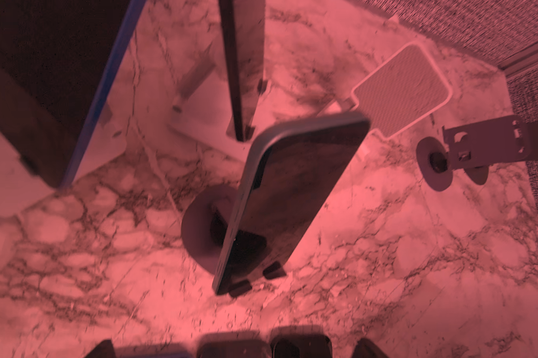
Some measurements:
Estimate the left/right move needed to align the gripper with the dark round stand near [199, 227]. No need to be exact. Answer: 1in to the left.
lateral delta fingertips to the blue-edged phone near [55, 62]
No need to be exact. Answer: 3in to the left.
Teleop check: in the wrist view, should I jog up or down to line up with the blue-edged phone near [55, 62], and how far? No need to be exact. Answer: 3in up.
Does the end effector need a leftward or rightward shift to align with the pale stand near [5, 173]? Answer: Left.
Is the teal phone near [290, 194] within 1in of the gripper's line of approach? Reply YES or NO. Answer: NO.
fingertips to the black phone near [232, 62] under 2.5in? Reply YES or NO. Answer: NO.
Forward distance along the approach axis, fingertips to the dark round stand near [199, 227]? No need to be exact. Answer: 6in.
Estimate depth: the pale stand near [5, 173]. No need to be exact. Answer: 8in.
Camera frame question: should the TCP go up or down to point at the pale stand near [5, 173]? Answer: Up.
